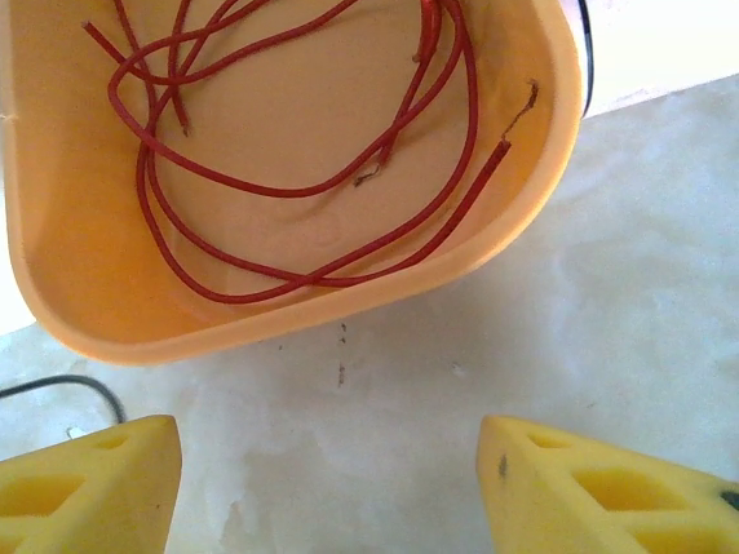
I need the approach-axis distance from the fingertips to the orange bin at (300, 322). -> 32 mm
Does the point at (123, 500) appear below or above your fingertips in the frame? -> below
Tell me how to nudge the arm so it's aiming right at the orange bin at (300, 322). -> 6 mm left / 5 mm up
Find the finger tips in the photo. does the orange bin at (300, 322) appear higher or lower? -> higher
